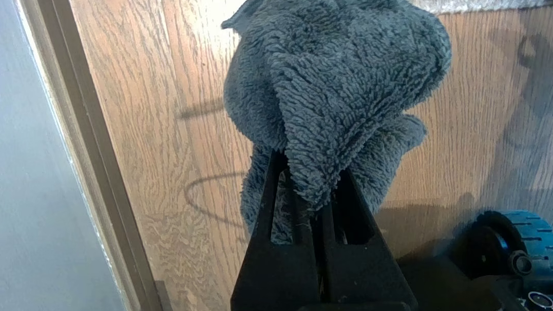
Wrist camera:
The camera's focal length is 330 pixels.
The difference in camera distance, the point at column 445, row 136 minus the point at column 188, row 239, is -0.078 m.
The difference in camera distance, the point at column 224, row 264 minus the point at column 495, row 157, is 0.088 m.
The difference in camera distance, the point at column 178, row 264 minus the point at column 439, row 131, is 0.103 m.
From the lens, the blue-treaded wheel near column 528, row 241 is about 0.426 m away.
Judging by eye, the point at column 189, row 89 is 0.469 m from the camera.
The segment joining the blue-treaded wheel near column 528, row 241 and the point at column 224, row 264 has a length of 0.458 m.
